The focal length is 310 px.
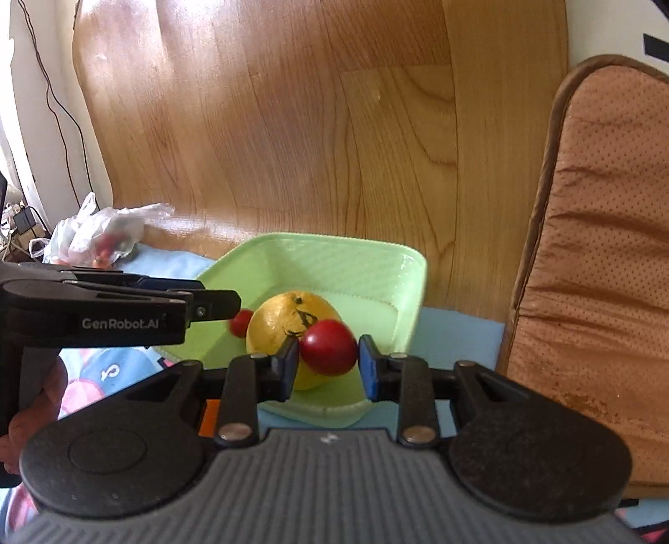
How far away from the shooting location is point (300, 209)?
336mm

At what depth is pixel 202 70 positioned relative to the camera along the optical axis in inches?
10.76

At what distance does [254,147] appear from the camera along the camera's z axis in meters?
0.310

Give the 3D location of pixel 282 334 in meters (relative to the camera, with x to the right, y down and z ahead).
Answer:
(-0.025, 0.037, 0.172)

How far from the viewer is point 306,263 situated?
301mm

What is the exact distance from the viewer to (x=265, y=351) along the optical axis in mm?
174

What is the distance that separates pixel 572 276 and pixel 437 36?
209mm

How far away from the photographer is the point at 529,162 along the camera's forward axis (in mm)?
191

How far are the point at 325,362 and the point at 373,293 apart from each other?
15.3cm

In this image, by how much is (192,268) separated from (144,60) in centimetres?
30.6

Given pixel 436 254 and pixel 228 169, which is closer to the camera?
pixel 436 254

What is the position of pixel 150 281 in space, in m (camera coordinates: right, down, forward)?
(-0.118, 0.009, 0.185)

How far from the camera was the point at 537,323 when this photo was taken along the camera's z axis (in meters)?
0.213

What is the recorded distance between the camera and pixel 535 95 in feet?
0.517

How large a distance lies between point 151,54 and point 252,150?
22.1cm

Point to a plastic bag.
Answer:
[100,234]

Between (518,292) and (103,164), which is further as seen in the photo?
(103,164)

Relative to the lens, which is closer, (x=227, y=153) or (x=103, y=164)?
(x=227, y=153)

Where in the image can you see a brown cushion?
(597, 250)
